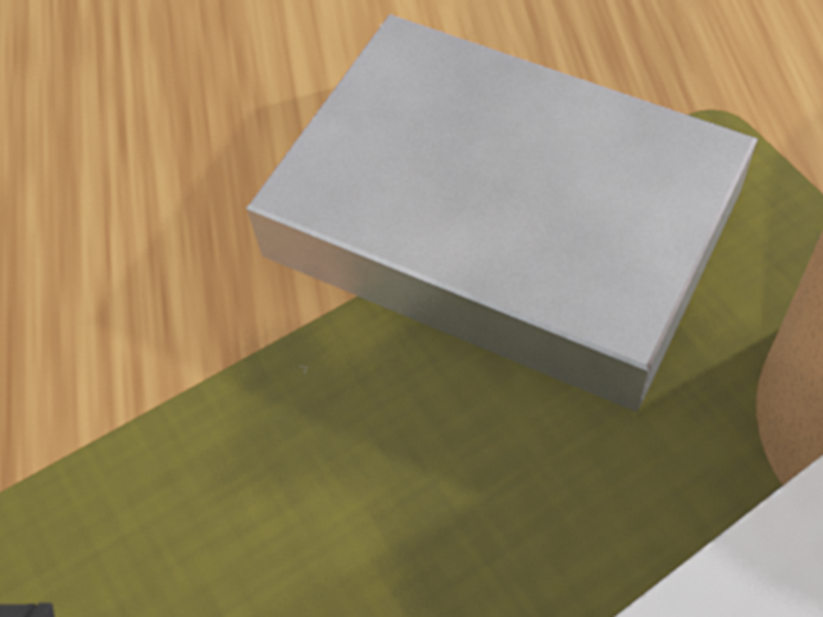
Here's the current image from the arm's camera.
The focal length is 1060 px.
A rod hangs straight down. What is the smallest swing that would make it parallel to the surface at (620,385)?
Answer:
0 deg
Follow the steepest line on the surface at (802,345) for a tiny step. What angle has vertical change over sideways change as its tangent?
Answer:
90 deg
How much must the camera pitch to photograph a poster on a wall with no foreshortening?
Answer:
57 deg
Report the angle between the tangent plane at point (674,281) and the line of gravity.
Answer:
90 deg
